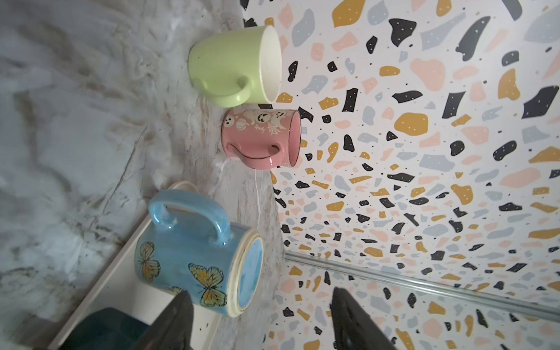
The spot at (221, 97) sits 24 centimetres from the camera.
The green mug at (228, 65) is at a depth of 26 centimetres.
The blue butterfly mug at (185, 252) is at a depth of 22 centimetres.
